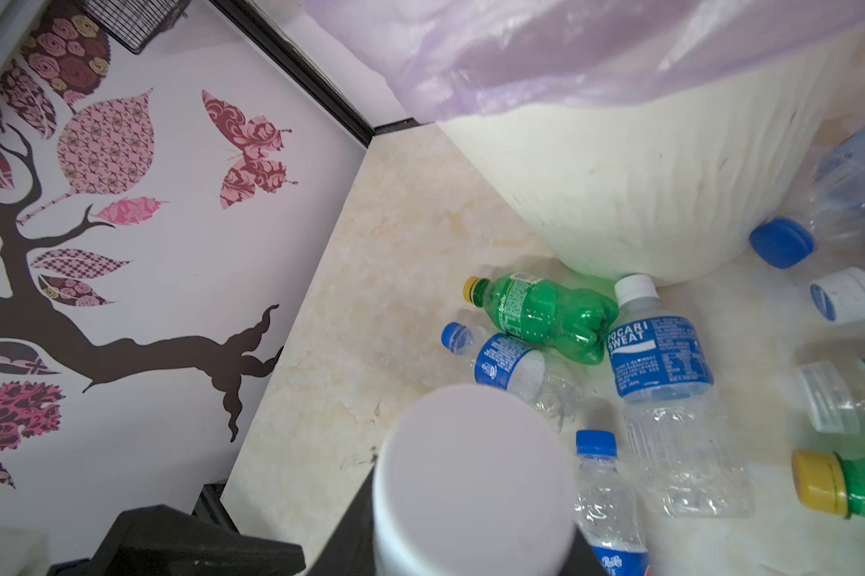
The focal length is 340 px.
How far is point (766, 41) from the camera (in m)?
0.09
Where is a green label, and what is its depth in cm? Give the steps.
Position in the image: (520, 282)
Edge pixels: (506, 332), (525, 274)
Apparent span = sqrt((525 - 506)^2 + (332 - 274)^2) = 61 px
True span ≈ 5.7 cm
Distance = focal length * true span / apparent span = 340 * 5.7 / 61 = 31.8 cm
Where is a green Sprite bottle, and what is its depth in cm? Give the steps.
Position in the image: (550, 315)
Edge pixels: (527, 341), (547, 280)
Apparent span = sqrt((547 - 527)^2 + (341 - 280)^2) = 64 px
True span ≈ 5.7 cm
Distance = focal length * true span / apparent span = 340 * 5.7 / 64 = 30.3 cm
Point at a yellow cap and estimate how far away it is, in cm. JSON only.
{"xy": [817, 469], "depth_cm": 19.2}
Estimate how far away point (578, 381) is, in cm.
30.7
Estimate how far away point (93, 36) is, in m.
0.45
